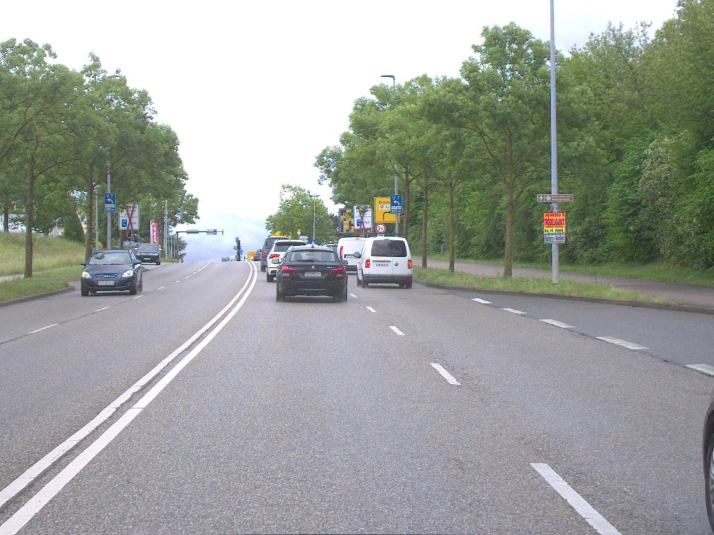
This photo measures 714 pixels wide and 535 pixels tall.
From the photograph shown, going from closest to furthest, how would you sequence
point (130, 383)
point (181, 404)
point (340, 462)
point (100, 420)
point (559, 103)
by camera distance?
point (340, 462) → point (100, 420) → point (181, 404) → point (130, 383) → point (559, 103)

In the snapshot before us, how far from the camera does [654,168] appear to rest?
184ft

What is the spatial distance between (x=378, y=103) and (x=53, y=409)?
64936mm

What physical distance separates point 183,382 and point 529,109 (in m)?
34.9

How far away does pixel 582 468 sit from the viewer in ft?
34.2

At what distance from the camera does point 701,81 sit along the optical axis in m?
45.5

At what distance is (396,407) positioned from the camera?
46.0 ft

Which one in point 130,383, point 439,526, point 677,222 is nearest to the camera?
point 439,526

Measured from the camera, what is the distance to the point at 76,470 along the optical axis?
10.0m

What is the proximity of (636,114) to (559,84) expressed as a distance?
1377 centimetres

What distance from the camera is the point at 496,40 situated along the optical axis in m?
47.7

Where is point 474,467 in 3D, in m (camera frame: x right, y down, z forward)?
(0.79, 1.35, 10.38)

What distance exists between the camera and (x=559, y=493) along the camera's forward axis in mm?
9347

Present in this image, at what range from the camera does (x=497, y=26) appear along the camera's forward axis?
4808 cm

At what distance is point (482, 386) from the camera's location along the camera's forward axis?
16.2 metres

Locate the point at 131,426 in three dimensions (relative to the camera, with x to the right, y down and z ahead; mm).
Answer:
(-1838, 1289, 12447)

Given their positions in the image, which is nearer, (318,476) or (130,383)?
(318,476)

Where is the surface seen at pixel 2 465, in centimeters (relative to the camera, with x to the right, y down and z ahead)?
(-244, 136, 1051)

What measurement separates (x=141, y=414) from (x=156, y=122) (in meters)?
63.0

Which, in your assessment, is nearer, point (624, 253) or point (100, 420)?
point (100, 420)

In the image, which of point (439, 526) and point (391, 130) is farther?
point (391, 130)

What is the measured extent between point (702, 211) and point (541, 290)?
16.2 ft

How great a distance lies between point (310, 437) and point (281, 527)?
3.72 meters
